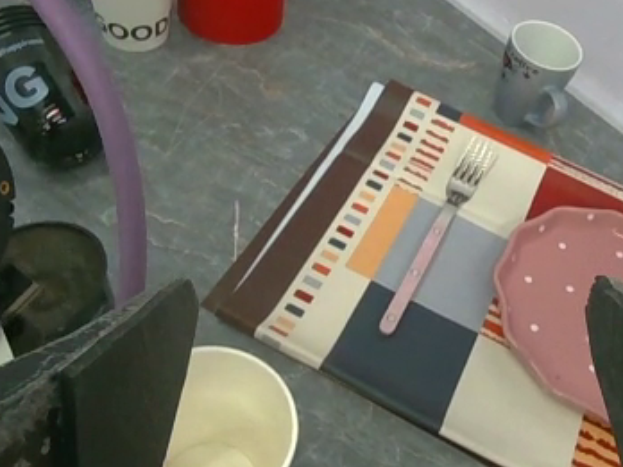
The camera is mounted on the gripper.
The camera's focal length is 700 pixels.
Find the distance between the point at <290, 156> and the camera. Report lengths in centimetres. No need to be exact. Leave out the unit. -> 62
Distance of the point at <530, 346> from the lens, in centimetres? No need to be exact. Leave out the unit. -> 51
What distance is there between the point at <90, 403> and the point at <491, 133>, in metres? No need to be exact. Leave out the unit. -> 0.59
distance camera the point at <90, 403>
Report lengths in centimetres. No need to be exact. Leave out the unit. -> 11
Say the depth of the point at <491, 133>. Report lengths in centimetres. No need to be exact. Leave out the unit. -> 65
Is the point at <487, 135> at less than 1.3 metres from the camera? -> Yes
